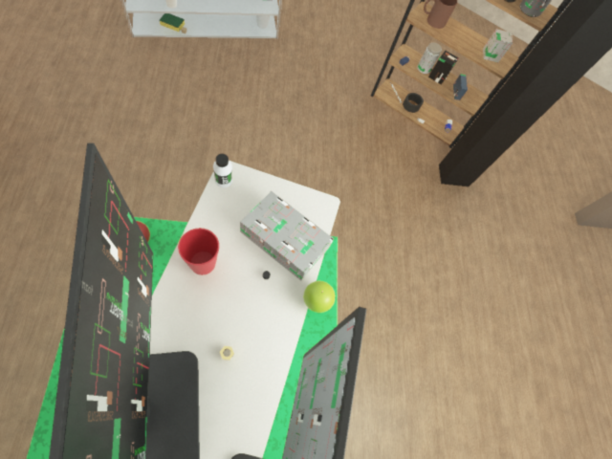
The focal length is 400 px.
Where along the depth axis is the bottle at <223, 170>, counting from the camera (feet)? Just the number. -> 3.0
1 foot: is the box at <286, 234> farther than that from the camera? True or false? -> True
Kindly provide the distance between the spot at pixel <316, 344> and the box at <286, 234>. Measure in feet. Just the number. -> 1.1
